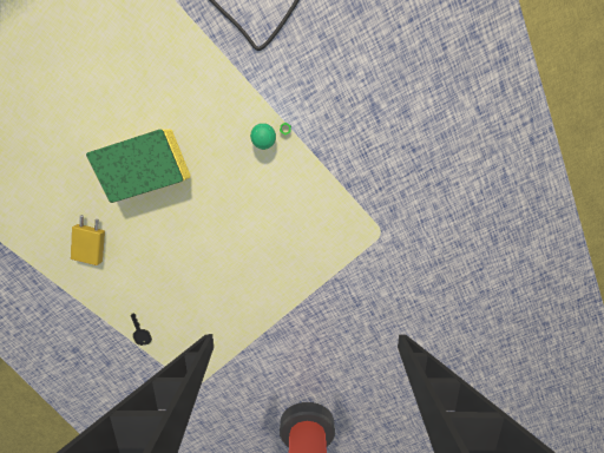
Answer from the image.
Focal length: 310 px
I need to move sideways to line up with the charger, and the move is 281 millimeters to the left.
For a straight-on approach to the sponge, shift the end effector 188 millimeters to the left and 36 millimeters up.
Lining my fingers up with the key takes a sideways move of 243 millimeters to the left.
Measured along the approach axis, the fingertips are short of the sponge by 253 millimeters.
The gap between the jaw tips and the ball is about 269 millimeters.
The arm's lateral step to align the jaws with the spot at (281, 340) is 35 millimeters to the left.
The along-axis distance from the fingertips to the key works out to 280 millimeters.
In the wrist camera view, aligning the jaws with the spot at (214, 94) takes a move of 106 millimeters to the left and 111 millimeters up.
